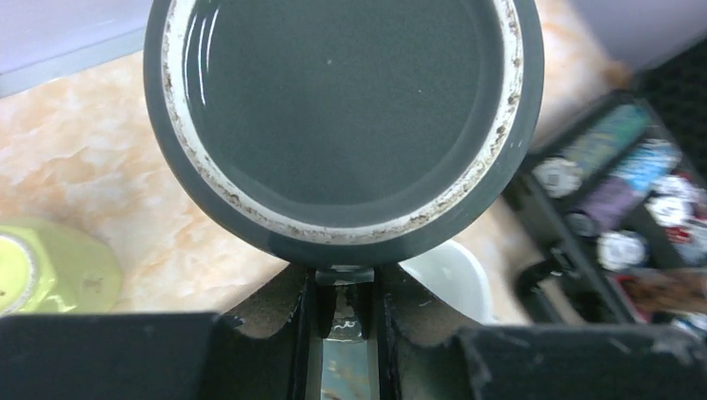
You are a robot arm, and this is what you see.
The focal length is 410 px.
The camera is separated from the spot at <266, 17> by 10cm.
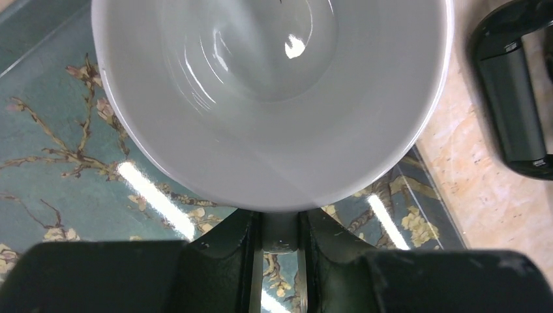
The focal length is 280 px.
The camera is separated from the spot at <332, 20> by 13cm.
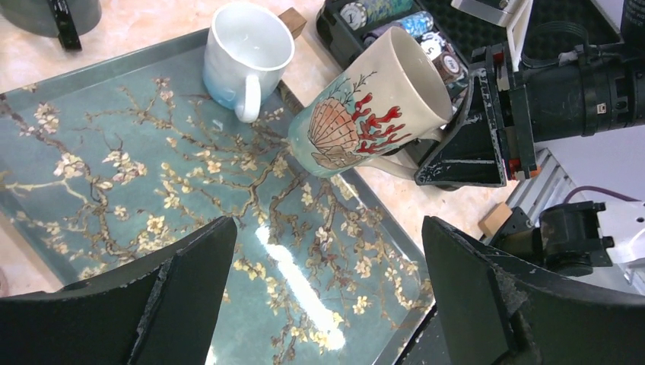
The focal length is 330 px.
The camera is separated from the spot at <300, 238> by 38cm.
